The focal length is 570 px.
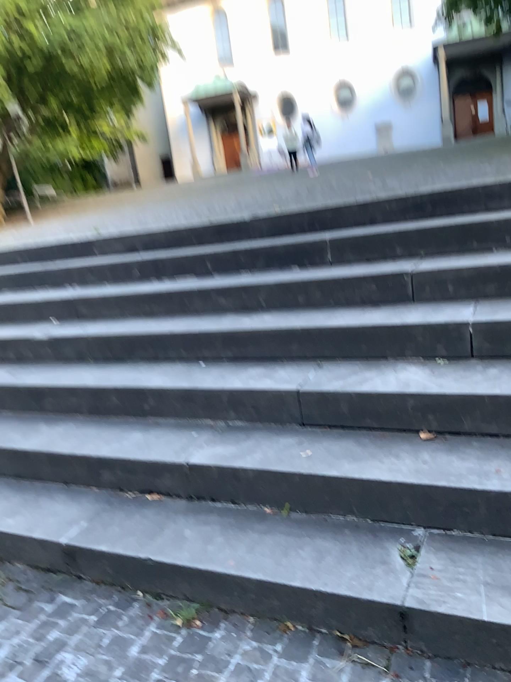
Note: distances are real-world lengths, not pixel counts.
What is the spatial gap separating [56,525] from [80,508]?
0.10 meters

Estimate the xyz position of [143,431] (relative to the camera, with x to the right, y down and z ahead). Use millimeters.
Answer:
(-442, 392, 2268)

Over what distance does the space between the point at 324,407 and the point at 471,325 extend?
63 centimetres

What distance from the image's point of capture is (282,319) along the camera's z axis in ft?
8.36

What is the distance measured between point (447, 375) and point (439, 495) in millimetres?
465

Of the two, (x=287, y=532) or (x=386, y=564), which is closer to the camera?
(x=386, y=564)

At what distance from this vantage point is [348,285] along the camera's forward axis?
8.55 feet

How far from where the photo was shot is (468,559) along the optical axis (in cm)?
149

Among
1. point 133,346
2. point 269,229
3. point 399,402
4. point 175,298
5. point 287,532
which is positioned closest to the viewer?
point 287,532

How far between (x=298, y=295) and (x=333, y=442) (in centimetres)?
91

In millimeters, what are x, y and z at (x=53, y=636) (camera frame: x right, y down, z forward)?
(-576, 867, 1623)

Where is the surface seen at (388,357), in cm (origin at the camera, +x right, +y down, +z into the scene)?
(52, 9, 220)

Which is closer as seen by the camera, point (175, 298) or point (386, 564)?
point (386, 564)

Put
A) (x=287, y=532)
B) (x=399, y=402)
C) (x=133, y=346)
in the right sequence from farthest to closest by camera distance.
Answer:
(x=133, y=346) > (x=399, y=402) > (x=287, y=532)

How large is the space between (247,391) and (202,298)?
819mm

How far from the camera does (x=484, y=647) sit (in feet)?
4.33

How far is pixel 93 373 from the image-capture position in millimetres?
2631

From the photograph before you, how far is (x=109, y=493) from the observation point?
214cm

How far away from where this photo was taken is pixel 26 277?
3.74m

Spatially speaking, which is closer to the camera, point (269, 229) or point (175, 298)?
point (175, 298)

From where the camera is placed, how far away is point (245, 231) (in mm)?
3320

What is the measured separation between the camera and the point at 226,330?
2.61 metres

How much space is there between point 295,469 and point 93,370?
1.24 m
